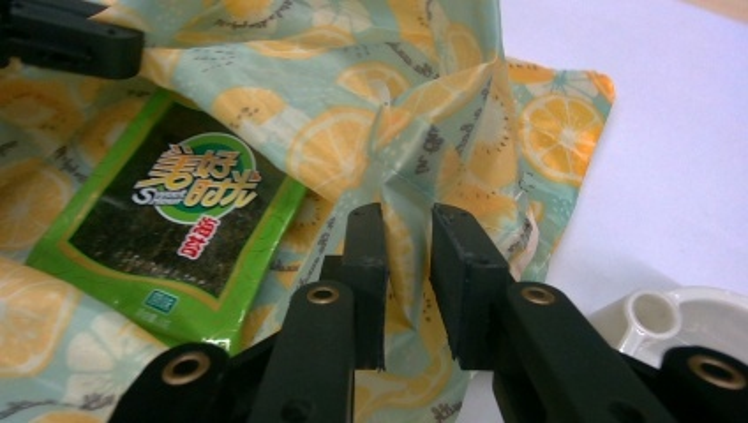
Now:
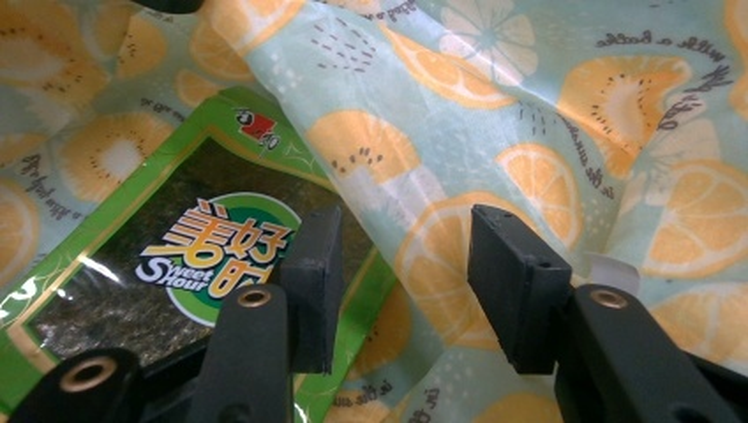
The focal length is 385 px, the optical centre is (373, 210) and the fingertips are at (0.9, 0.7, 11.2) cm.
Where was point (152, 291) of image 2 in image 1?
[146, 210]
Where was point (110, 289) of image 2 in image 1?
[117, 213]
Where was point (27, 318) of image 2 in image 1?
[67, 237]
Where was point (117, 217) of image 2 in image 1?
[115, 167]
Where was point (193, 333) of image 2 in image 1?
[176, 230]
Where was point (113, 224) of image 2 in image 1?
[113, 172]
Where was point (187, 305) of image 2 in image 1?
[171, 214]
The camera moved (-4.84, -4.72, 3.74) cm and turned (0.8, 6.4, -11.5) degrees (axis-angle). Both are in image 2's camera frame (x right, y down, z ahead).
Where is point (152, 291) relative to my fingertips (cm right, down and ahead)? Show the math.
In image 1: (146, 210)
Lens distortion: small
Without the rotation = (146, 210) rotated by (-0.8, -6.4, 11.5) degrees = (89, 162)
Disparity in y = 162 - 291 = -129 px
Pixels from centre = 162 - 210 = -48 px
Depth = (focal length · move down - pixels from centre · move ahead) / disparity = (385 · (-4.72) - (-48) · 3.74) / (-129) = (-1817.2 - (-179.52)) / (-129) = -1637.68 / (-129) = 12.7 cm
Right of the camera = (x - centre x) · depth / focal length = (152 - 373) · 12.7 / 385 = -7.3 cm
Down from the camera = (y - centre y) · depth / focal length = (291 - 210) · 12.7 / 385 = 2.7 cm
Offset = (right, down, depth) - fingertips = (-7.3, 2.7, 12.7) - (0.9, 0.7, 11.2) = (-8.2, 2.0, 1.5) cm
If I closed now, would that point be between the fingertips? no
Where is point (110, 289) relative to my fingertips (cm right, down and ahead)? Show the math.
In image 1: (117, 213)
Lens distortion: small
Without the rotation = (117, 213) rotated by (-0.8, -6.4, 11.5) degrees = (55, 159)
Disparity in y = 159 - 289 = -130 px
Pixels from centre = 159 - 210 = -51 px
Depth = (focal length · move down - pixels from centre · move ahead) / disparity = (385 · (-4.72) - (-51) · 3.74) / (-130) = (-1817.2 - (-190.74)) / (-130) = -1626.46 / (-130) = 12.5 cm
Right of the camera = (x - centre x) · depth / focal length = (110 - 373) · 12.5 / 385 = -8.5 cm
Down from the camera = (y - centre y) · depth / focal length = (289 - 210) · 12.5 / 385 = 2.6 cm
Offset = (right, down, depth) - fingertips = (-8.5, 2.6, 12.5) - (0.9, 0.7, 11.2) = (-9.4, 1.9, 1.3) cm
If I closed now, would that point be between the fingertips? no
